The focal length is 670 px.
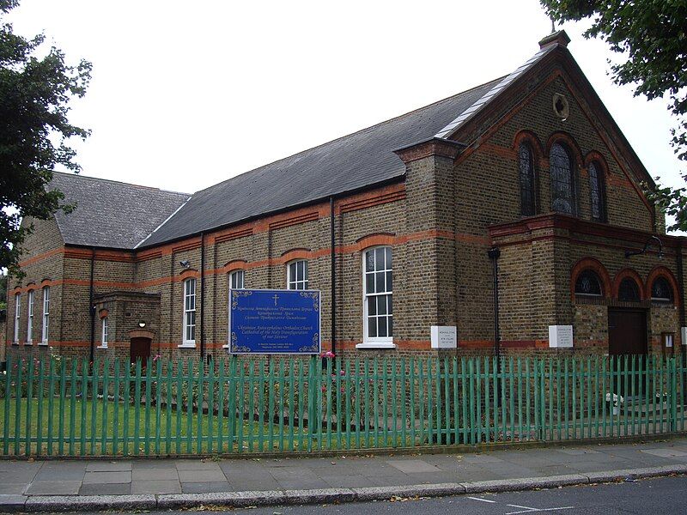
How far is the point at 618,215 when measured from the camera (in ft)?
65.0

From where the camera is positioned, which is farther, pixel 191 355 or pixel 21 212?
pixel 191 355

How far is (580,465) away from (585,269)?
21.1ft

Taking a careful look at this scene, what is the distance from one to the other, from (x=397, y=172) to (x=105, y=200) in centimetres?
2052

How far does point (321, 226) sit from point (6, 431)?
1106 centimetres

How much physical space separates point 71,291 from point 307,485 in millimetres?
22215

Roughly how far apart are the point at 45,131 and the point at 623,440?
13.8 meters

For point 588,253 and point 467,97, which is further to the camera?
point 467,97

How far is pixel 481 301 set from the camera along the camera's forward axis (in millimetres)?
16109

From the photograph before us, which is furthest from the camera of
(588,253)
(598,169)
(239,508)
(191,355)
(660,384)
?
(191,355)

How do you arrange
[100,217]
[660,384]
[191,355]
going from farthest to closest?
[100,217], [191,355], [660,384]

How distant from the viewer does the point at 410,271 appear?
1589 centimetres

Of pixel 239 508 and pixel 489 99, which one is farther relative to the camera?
pixel 489 99

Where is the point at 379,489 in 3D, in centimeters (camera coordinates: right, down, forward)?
(47, 299, 867)

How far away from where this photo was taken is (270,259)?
21.4 m

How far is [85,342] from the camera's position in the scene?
92.7 ft

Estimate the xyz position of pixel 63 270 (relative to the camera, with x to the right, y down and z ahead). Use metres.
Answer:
(-11.61, 0.55, 27.95)

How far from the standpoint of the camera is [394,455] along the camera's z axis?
36.2 feet

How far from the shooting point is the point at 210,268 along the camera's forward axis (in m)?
24.6

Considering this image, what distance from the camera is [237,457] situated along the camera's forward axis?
10.3 meters

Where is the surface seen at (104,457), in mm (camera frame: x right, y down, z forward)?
(-3483, 2908, 9797)

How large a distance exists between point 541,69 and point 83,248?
19.9 metres

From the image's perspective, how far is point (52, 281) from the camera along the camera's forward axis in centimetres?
2884
